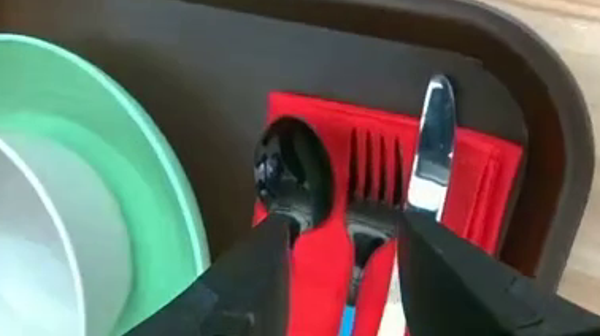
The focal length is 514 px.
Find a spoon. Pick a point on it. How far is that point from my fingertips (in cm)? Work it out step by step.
Where the fingertips would meet: at (340, 232), depth ≈ 10.9 cm
Spoon: at (291, 167), depth ≈ 23.4 cm
Forward = object depth - fingertip depth = 23.4 - 10.9 = 12.5 cm
Right of the fingertips ≈ -1.0 cm
Down from the fingertips ≈ -0.8 cm
Straight-line distance = √(forward² + right² + down²) = √(12.5² + (-1.0)² + (-0.8)²) = 12.6 cm
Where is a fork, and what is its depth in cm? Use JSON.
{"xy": [369, 167], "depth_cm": 23.7}
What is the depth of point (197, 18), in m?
0.268
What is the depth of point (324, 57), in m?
0.245
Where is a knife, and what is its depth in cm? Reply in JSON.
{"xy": [430, 143], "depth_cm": 22.1}
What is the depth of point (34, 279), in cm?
33.4
